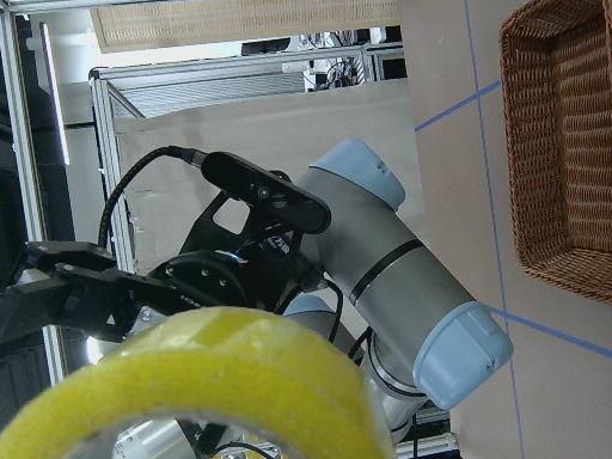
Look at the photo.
For my depth test, please say which of the point at (153, 0) and the point at (182, 289) is the farther object. Answer in JSON. Answer: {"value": "point at (153, 0)"}
the depth at the point at (368, 106)? Answer in centimetres. Answer in JSON. Answer: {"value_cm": 198.3}
the depth at the point at (439, 44)? Answer in centimetres. Answer in JSON. Answer: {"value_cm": 114.0}
Tell me the distance between the point at (368, 106) and the point at (232, 275). Answer in centimetres. Answer in JSON. Answer: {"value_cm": 173.3}
What's the distance to the point at (458, 207) from the camera position? Answer in centimetres. Answer in JSON. Answer: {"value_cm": 116.6}
For the log: distance between the point at (458, 207) and the point at (182, 289)? Answer in centimetres. Answer in JSON. Answer: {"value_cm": 93.5}
Which one's further back, the point at (232, 275) or the point at (24, 424)? Answer in JSON. Answer: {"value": "point at (232, 275)"}
Now find how far the point at (24, 424) is from the point at (439, 44). Answer in centimetres. Answer in JSON. Answer: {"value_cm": 115.4}
